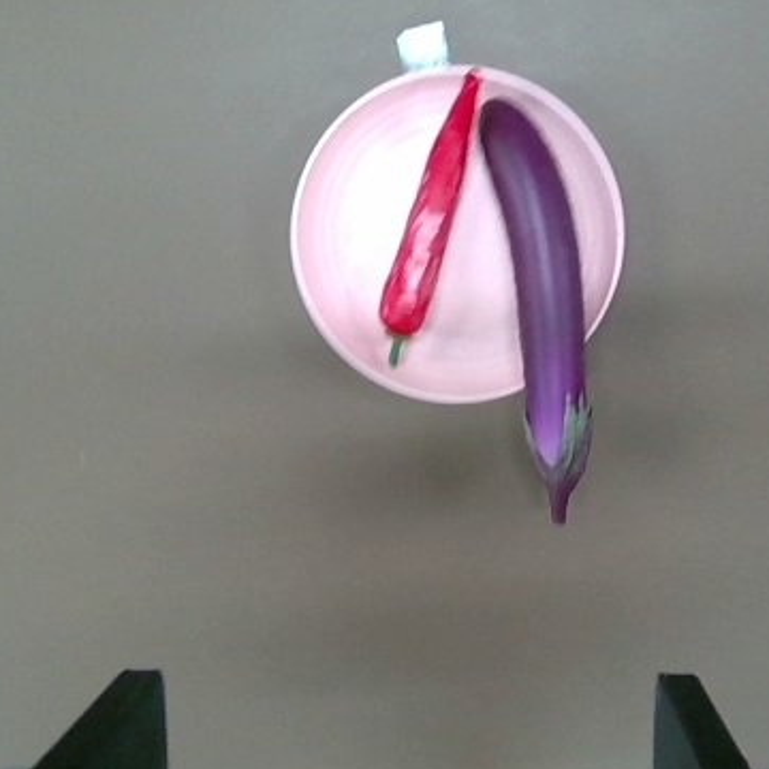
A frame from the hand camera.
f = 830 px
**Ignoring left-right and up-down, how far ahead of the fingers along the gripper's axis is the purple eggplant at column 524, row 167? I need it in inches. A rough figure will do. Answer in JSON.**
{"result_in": 12}

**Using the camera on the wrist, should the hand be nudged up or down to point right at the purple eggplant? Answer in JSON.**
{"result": "up"}

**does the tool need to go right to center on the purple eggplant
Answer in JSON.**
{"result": true}

